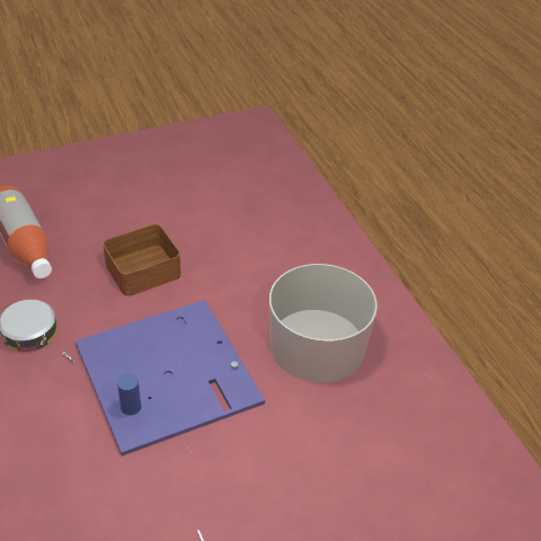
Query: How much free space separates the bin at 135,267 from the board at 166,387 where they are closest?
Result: 64 mm
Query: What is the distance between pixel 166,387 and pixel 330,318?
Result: 286 mm
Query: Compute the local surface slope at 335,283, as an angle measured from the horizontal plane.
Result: 87°
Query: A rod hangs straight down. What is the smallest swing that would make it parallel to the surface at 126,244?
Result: 0°
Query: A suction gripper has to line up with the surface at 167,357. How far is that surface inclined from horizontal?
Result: 0°
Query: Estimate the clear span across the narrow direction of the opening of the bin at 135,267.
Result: 91 mm
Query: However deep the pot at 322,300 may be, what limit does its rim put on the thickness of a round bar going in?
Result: 149 mm
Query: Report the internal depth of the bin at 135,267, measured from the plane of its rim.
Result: 48 mm
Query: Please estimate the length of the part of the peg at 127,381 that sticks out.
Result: 57 mm
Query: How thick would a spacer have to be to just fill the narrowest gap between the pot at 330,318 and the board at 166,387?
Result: 49 mm
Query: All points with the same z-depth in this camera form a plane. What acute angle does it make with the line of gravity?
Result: 44°
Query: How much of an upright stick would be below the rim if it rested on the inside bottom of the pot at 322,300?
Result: 93 mm
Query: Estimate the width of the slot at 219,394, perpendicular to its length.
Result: 12 mm
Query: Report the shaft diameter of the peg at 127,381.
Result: 29 mm
